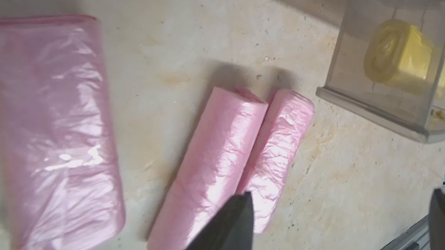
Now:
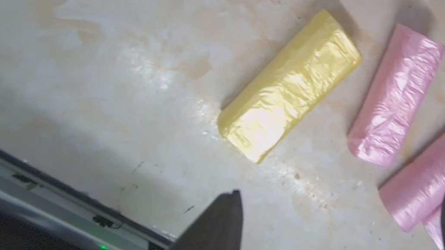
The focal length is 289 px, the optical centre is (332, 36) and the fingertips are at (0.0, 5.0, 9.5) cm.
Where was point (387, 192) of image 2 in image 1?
[158, 238]
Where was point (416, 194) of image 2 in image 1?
[193, 217]
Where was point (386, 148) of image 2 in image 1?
[90, 219]
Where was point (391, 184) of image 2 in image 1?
[159, 225]
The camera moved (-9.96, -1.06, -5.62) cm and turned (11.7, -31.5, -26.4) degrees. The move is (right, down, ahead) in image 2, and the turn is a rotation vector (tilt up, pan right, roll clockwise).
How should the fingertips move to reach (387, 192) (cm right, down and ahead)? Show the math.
Same point in image 1: (158, 238)
Lens distortion: small
Without the rotation = (158, 238) rotated by (-11.7, 31.5, 26.4) degrees = (247, 217)
Shift in x = 247 − 387 = -140 px
Pixels from centre = 247 − 332 = -85 px
Depth = (focal length × move right − pixels from centre × move ahead) / shift = (289 × (-9.96) − (-85) × (-5.62)) / (-140) = (-2878.44 − 477.7) / (-140) = -3356.14 / (-140) = 24.0 cm
Right of the camera ≈ 4.6 cm
Down from the camera ≈ 12.0 cm
From the fingertips = (right, down, depth) − fingertips = (4.6, 12.0, 24.0) − (0.0, 5.0, 9.5) = (4.6, 7.0, 14.5) cm
Would the fingertips close on that exact spot? no
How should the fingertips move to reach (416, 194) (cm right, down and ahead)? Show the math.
Same point in image 1: (193, 217)
Lens distortion: small
Without the rotation = (193, 217) rotated by (-11.7, 31.5, 26.4) degrees = (276, 222)
Shift in x = 276 − 416 = -140 px
Pixels from centre = 276 − 332 = -56 px
Depth = (focal length × move right − pixels from centre × move ahead) / shift = (289 × (-9.96) − (-56) × (-5.62)) / (-140) = (-2878.44 − 314.72) / (-140) = -3193.16 / (-140) = 22.8 cm
Right of the camera ≈ 6.6 cm
Down from the camera ≈ 11.6 cm
From the fingertips = (right, down, depth) − fingertips = (6.6, 11.6, 22.8) − (0.0, 5.0, 9.5) = (6.6, 6.6, 13.3) cm
Would the fingertips close on that exact spot? no
